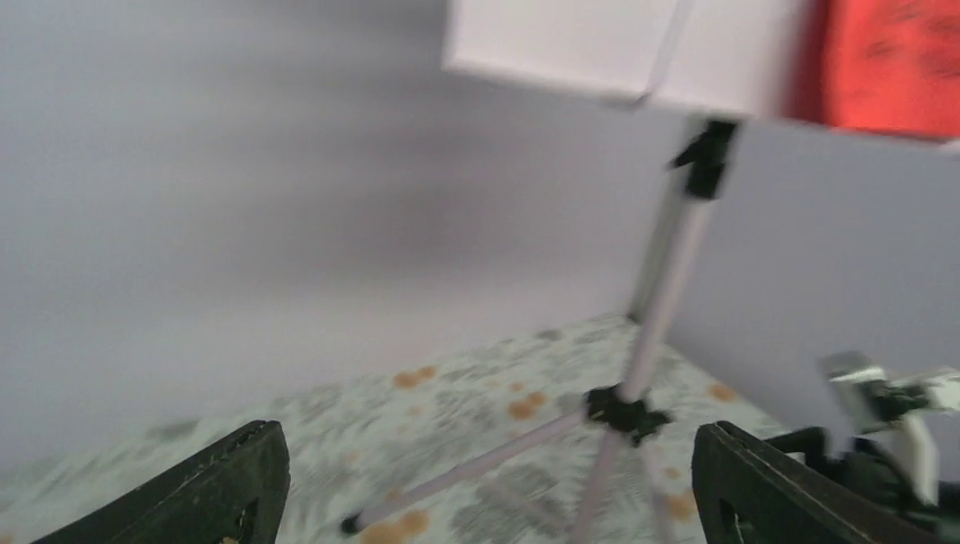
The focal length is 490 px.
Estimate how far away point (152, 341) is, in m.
0.555
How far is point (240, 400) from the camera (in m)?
0.653
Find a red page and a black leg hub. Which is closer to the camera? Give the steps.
Red page: at (891, 53), depth ≈ 25.3 cm
Black leg hub: at (628, 418), depth ≈ 39.9 cm
Depths: 25.3 < 39.9
Closer: red page
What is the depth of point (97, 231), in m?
0.479
